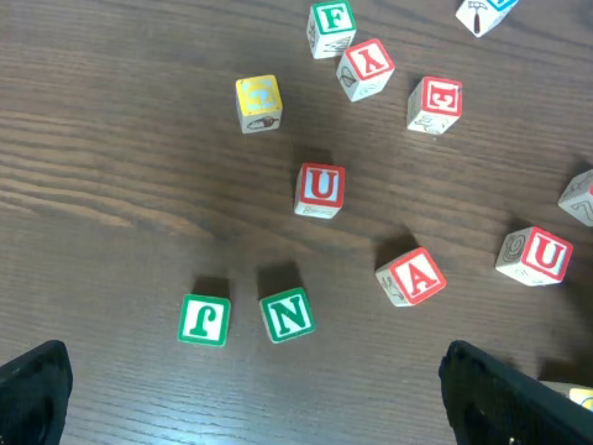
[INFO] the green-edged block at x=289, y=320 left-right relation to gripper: right
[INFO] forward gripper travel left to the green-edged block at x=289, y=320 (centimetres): 13
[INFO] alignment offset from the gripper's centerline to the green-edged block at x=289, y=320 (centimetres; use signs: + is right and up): 2, -10
